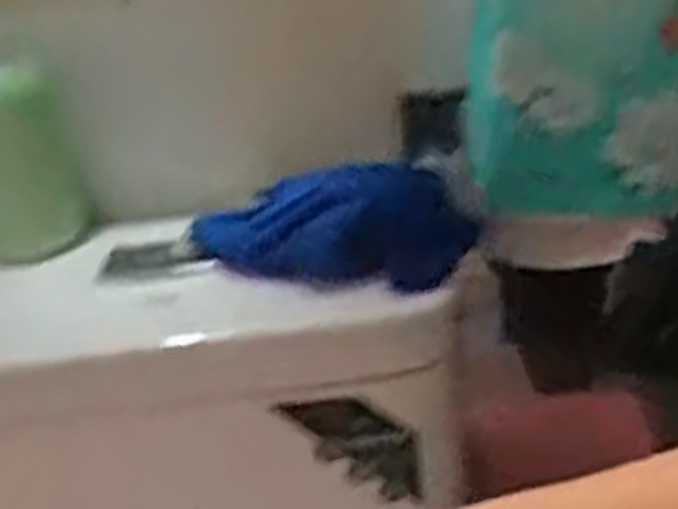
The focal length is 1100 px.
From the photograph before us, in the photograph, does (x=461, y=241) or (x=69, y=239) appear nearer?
(x=461, y=241)

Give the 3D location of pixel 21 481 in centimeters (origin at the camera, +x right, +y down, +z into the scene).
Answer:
(-19.6, 14.0, 70.8)

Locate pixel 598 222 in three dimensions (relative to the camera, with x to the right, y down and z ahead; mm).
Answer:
(175, -22, 729)

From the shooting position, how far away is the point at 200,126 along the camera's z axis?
905mm

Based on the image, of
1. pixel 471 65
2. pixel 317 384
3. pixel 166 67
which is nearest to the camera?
pixel 317 384

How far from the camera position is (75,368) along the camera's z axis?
0.684 metres

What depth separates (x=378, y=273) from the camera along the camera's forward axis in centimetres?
69.9

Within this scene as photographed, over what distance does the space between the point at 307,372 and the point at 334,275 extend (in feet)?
0.213

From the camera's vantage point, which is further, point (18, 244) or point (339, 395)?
point (18, 244)

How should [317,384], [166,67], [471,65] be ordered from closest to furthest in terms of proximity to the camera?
1. [317,384]
2. [471,65]
3. [166,67]

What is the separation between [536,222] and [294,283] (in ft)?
0.547

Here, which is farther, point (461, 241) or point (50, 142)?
point (50, 142)

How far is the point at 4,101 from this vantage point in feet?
2.490

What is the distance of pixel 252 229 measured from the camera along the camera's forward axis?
0.718 meters

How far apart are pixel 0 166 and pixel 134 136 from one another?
0.546 feet

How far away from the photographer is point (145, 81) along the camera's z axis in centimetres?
89.7

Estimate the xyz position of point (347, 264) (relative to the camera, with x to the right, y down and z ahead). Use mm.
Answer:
(6, 6, 700)

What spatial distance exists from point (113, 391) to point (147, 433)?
0.036m

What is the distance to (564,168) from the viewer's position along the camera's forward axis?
0.735m

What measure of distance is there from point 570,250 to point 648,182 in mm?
70

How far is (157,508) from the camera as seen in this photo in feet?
2.359

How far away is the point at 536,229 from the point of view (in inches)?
28.74

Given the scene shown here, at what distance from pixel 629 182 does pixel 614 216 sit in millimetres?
41
